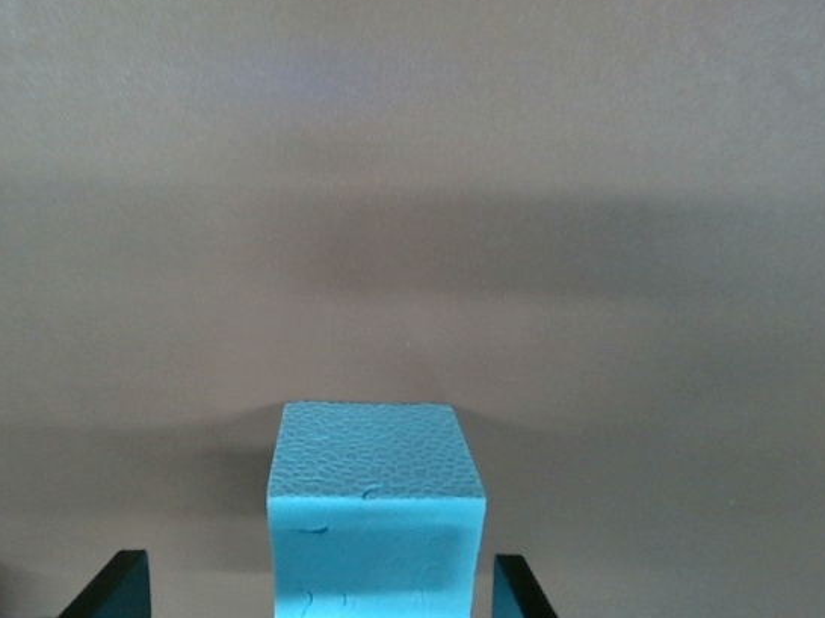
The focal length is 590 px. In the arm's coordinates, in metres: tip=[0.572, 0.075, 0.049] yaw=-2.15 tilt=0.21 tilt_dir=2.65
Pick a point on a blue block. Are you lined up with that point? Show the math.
Blue block: pixel (373, 541)
Spot straight below the gripper: (326, 567)
Offset right in the image ≈ 0.014 m
Offset up in the image ≈ 0.010 m
Image right, in the arm's axes = (cos(yaw), sin(yaw)) = (cos(-2.15), sin(-2.15)) = (-0.547, -0.837)
Image up, in the arm's axes = (-sin(yaw), cos(yaw)) = (0.837, -0.547)
Move = offset right × image right + offset up × image up = 0.014 × (-0.547, -0.837) + 0.010 × (0.837, -0.547) = (0.001, -0.017) m
Goal = tip + move = (0.572, 0.075) + (0.001, -0.017) = (0.573, 0.058) m
Length of the move = √(0.001² + (-0.017)²) = 0.017 m
Lined up (within 0.02 m)? 0.017 < 0.02, so yes
